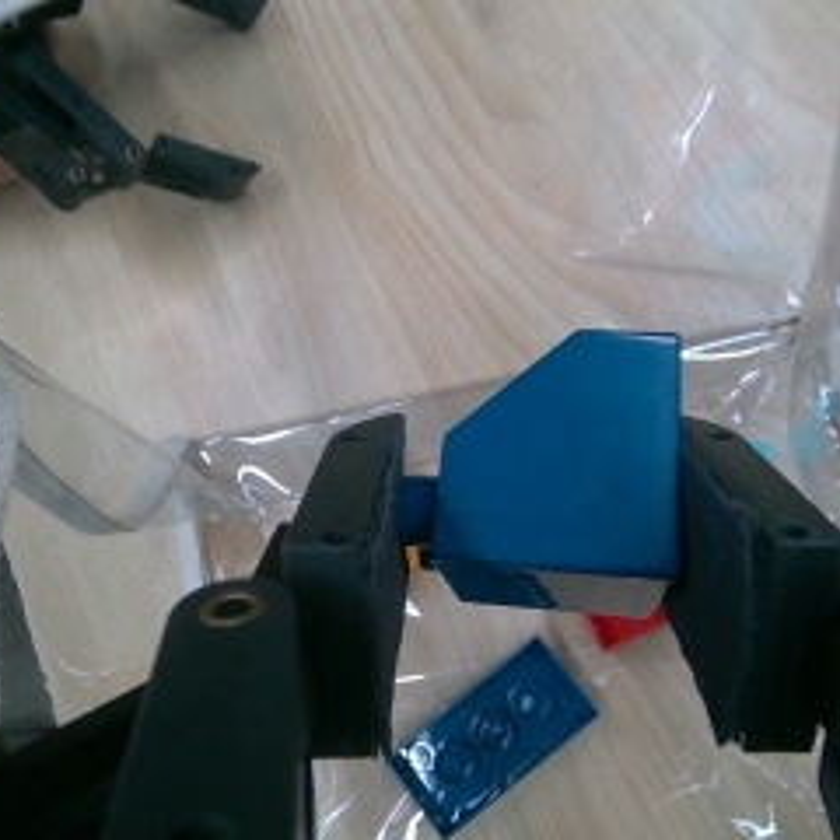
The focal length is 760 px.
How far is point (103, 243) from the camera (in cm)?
30.9
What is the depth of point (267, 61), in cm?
32.0
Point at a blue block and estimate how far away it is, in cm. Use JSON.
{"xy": [519, 715], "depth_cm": 24.7}
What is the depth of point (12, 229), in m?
0.315
